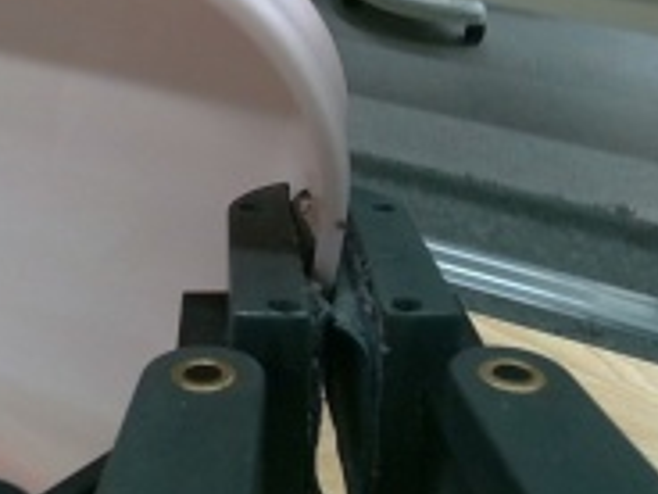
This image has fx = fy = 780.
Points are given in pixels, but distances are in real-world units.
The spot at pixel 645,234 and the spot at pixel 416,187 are 0.40 meters apart.
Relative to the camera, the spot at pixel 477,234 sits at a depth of 1.38 meters.
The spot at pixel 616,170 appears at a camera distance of 1.56 meters.
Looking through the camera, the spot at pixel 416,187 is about 1.46 meters away.
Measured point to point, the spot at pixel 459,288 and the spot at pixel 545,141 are 0.49 meters apart.
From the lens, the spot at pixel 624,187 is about 1.52 meters away.
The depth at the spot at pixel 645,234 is 1.43 meters.
